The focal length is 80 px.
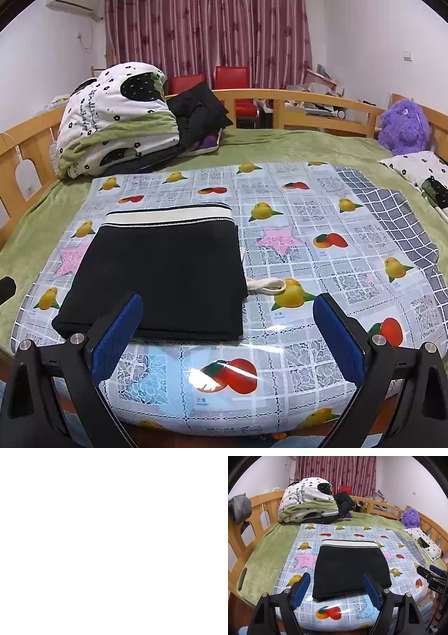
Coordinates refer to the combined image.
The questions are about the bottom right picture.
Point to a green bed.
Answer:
(263, 555)

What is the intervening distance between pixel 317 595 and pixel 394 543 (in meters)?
0.67

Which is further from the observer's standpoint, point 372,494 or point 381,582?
point 372,494

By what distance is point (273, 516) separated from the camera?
64.3cm

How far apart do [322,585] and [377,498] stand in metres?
2.35

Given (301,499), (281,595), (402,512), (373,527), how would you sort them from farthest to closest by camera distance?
(402,512) → (373,527) → (301,499) → (281,595)

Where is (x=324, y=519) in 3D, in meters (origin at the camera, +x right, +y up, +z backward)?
(-0.111, 0.290, -0.717)

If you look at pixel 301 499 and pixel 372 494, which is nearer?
pixel 301 499

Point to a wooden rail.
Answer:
(262, 499)

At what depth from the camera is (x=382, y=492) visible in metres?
1.85

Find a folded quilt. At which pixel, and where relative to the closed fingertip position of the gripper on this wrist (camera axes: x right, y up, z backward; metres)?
[308,499], offset (-0.242, 0.482, -0.475)

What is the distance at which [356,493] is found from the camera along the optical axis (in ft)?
6.68

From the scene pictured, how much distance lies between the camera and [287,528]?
25.83 inches

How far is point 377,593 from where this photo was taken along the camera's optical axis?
68mm

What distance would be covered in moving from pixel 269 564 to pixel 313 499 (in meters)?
0.60

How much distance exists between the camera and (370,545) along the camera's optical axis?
1.355ft

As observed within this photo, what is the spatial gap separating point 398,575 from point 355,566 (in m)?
0.26

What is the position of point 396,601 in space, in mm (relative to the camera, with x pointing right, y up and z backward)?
(58, -48, -56)

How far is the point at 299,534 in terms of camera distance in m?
0.56

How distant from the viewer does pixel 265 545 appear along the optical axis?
0.45 metres

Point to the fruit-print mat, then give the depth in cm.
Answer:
(338, 533), 62.1 cm
